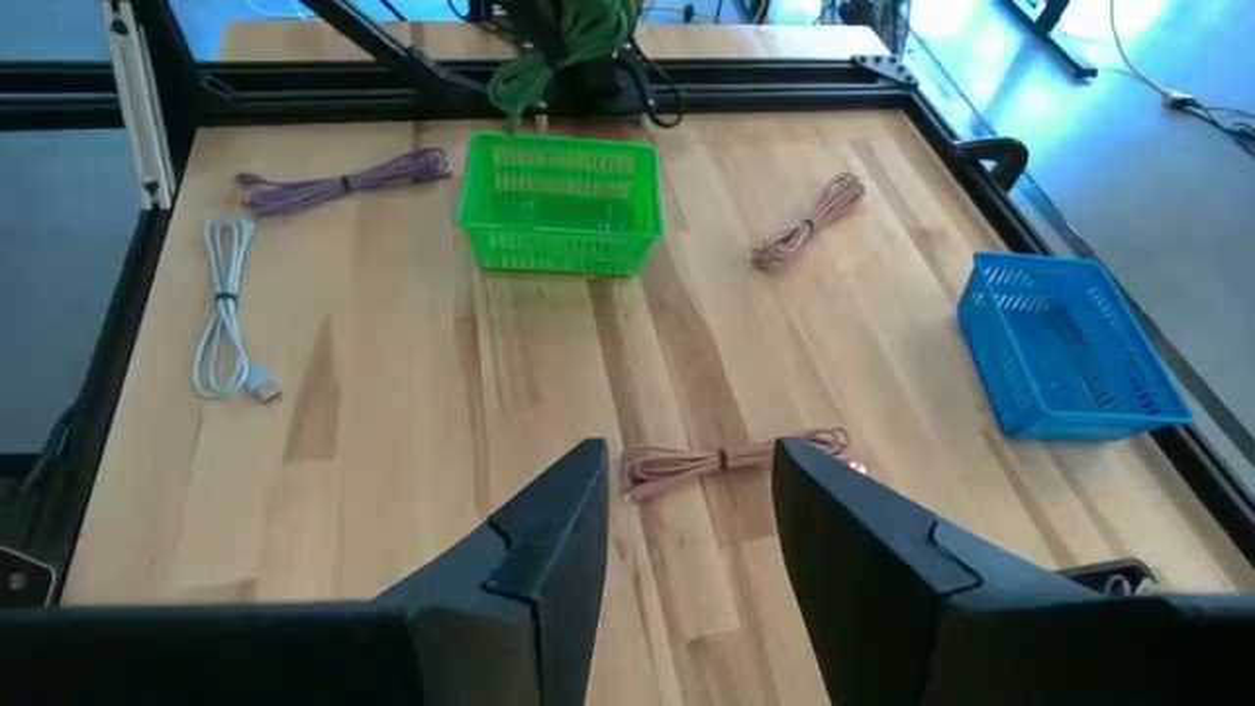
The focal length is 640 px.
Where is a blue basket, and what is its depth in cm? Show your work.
Location: (1069, 373)
Edges: (1030, 255), (1102, 441)
Size in the image = √((1102 - 1030)² + (441 - 255)²) = 199 px
True size ≈ 15.4 cm
Depth = focal length × true size / size in the image = 640 × 15.4 / 199 = 49.5 cm
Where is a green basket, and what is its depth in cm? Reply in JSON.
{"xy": [555, 201], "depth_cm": 56.2}
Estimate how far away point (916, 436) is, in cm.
46.4
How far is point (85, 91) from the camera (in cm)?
55.5
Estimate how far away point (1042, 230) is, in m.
0.612
